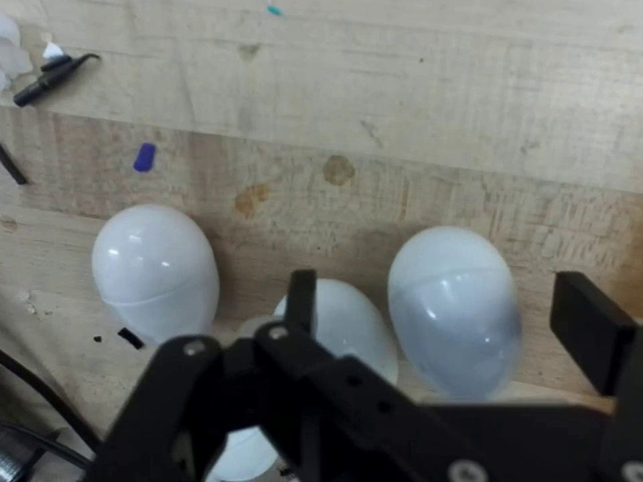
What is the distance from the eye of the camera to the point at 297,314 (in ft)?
0.421

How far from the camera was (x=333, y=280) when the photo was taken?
198 mm

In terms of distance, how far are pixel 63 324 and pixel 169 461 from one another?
8.43 inches

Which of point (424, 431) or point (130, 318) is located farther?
point (130, 318)

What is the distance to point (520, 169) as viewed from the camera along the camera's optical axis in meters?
0.178

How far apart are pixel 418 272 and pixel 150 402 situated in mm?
97

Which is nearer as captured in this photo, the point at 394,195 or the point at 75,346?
the point at 394,195

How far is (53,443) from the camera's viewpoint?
0.875 feet

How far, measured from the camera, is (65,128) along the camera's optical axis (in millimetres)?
214

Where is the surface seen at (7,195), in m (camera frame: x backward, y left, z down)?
(-0.236, 0.146, -0.021)

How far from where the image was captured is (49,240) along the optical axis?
241 millimetres

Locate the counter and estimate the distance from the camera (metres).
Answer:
(424, 114), 0.178 metres

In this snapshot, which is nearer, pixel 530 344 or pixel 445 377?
pixel 445 377

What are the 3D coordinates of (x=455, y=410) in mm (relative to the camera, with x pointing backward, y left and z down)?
(-94, -26, 33)

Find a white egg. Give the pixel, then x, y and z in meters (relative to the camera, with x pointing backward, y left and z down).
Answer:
[455,314], at (-0.156, -0.043, 0.024)

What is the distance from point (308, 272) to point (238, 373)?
0.049 meters

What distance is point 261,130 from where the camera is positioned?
194 mm

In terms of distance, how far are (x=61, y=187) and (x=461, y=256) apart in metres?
0.178

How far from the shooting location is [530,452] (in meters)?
0.082
